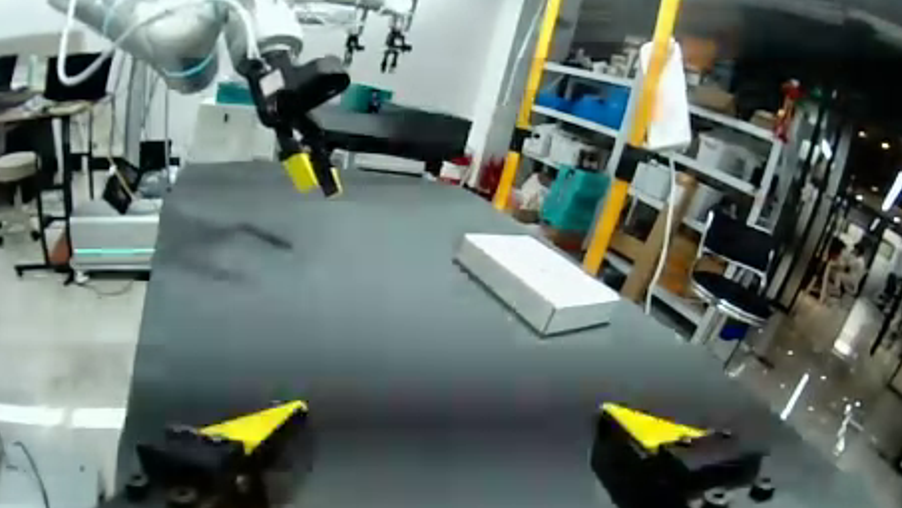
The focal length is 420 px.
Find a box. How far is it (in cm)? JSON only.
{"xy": [538, 281], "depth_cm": 52.8}
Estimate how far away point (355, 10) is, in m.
2.024
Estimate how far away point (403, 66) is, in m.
3.256
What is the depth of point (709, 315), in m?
2.301
